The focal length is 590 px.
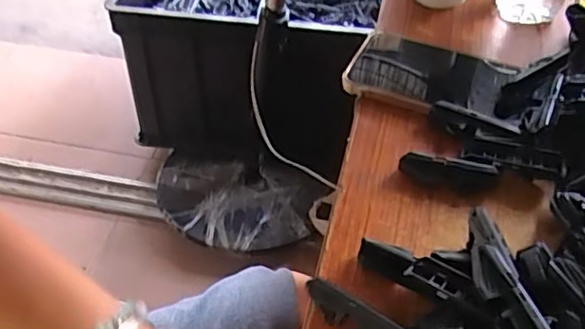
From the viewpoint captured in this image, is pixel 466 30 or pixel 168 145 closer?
pixel 466 30

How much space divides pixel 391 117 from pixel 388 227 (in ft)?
0.37

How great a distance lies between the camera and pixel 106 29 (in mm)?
1582

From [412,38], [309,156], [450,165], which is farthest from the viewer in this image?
[309,156]

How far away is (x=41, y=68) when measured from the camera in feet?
5.01

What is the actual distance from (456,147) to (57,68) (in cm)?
130.1

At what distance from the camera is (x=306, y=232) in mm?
1072

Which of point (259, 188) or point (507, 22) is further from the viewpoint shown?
point (259, 188)

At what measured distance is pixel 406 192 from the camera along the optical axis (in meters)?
0.44

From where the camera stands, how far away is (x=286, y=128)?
3.458 feet

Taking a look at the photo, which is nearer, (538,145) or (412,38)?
(538,145)

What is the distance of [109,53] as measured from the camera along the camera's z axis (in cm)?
150.7

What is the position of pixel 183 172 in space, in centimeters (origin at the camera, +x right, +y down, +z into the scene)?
(-21.6, 1.7, 116.8)

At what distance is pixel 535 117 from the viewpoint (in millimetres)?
448

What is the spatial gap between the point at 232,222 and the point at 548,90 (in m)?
0.74

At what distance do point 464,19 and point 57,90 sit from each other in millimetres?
1176

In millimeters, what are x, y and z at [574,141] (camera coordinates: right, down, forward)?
(211, -17, 432)

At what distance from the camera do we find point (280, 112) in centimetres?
104.1

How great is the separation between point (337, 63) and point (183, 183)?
1.318 ft

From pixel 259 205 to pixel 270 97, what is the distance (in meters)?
0.22

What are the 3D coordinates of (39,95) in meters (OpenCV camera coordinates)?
(-0.634, -0.172, 1.499)

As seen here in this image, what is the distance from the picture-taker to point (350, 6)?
1250 millimetres

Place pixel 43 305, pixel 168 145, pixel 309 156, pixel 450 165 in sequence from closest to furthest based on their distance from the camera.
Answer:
pixel 43 305 → pixel 450 165 → pixel 309 156 → pixel 168 145
